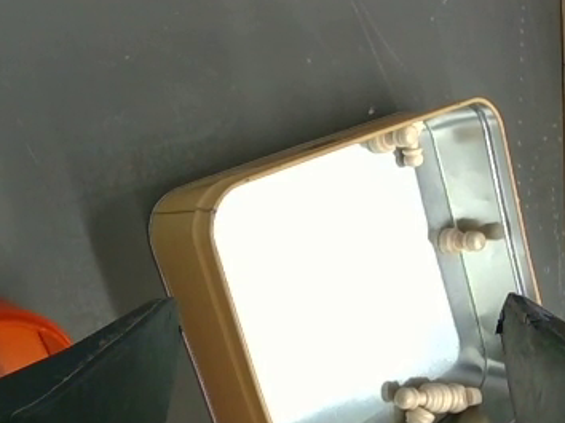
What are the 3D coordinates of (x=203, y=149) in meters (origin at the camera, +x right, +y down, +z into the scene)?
(-0.035, -0.028, 0.291)

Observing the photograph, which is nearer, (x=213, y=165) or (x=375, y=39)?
(x=213, y=165)

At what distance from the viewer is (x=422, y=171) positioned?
35.8 centimetres

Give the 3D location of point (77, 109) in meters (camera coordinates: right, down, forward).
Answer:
(-0.082, -0.041, 0.261)

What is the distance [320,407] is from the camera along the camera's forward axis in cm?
31.8

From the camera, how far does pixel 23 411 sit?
84 mm

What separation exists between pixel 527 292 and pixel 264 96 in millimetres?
182

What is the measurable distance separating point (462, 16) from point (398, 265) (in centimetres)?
16.6

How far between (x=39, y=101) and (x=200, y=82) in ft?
0.233

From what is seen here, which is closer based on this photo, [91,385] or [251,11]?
[91,385]

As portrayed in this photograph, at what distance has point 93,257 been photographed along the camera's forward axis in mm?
262

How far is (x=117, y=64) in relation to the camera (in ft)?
0.887

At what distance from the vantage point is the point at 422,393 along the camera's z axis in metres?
0.340

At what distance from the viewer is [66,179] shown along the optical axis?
258 mm

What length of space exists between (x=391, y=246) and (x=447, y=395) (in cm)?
9.1

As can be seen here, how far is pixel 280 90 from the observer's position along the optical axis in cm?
31.5

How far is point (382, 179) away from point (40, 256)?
0.594ft

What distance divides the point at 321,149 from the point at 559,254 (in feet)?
0.859

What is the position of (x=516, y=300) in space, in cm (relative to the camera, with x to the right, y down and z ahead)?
(5.2, 2.0, 13.4)

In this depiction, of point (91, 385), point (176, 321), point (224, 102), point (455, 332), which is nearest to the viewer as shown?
point (91, 385)

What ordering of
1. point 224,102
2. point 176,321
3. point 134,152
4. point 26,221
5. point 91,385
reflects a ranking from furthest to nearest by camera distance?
point 224,102 → point 134,152 → point 26,221 → point 176,321 → point 91,385

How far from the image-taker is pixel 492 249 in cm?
35.1
